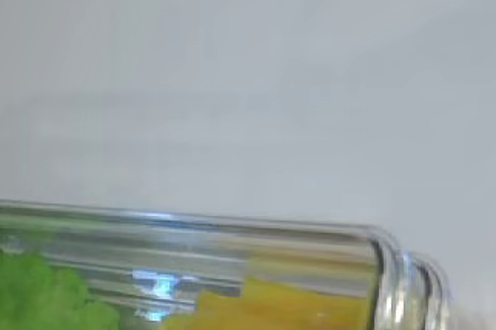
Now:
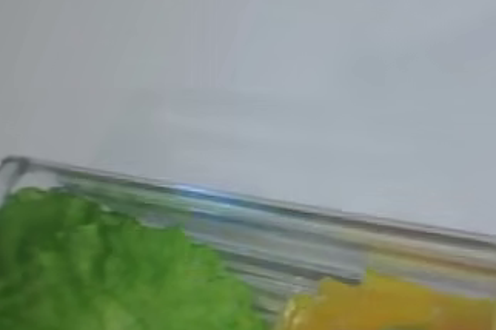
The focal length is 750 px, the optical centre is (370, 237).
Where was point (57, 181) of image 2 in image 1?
out of view
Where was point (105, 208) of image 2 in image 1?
out of view
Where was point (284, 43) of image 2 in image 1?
[160, 38]
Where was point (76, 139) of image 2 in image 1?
out of view
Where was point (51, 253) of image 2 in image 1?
out of view
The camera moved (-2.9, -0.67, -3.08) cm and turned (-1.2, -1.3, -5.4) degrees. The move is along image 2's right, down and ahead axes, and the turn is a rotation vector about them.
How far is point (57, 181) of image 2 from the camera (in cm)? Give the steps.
In image 1: out of view, so can't triangulate
Depth ≈ 27.1 cm
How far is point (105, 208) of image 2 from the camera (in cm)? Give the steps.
In image 1: out of view, so can't triangulate
Depth ≈ 27.4 cm
